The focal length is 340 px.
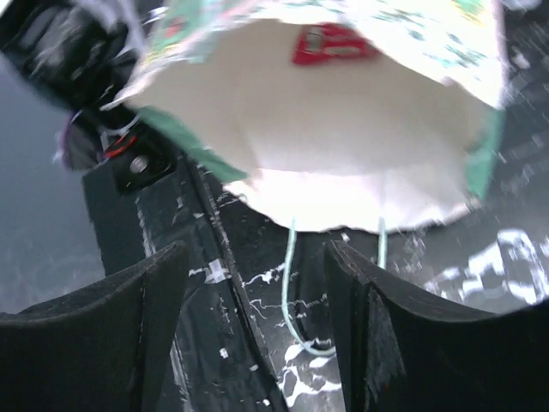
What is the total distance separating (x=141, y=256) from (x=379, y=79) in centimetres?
28.8

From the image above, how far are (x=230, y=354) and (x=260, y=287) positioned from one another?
2.35 inches

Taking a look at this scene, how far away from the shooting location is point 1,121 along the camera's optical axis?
0.475 meters

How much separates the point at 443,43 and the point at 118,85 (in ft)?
1.003

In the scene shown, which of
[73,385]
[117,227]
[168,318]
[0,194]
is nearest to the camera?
[73,385]

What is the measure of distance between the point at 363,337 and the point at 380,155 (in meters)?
0.228

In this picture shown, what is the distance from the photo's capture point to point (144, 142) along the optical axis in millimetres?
376

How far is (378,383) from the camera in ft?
0.269

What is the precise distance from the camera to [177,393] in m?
0.278

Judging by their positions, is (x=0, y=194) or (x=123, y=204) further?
(x=0, y=194)

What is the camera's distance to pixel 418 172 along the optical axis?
0.921 feet

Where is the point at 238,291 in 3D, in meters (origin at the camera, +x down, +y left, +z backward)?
(0.071, 0.032, -0.294)

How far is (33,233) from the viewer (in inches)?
15.15

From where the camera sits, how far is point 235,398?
26.6 cm

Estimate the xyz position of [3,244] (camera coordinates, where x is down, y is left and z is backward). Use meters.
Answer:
(0.041, 0.321, -0.393)

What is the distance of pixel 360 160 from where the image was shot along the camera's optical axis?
0.975ft

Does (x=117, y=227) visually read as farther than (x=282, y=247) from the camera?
Yes
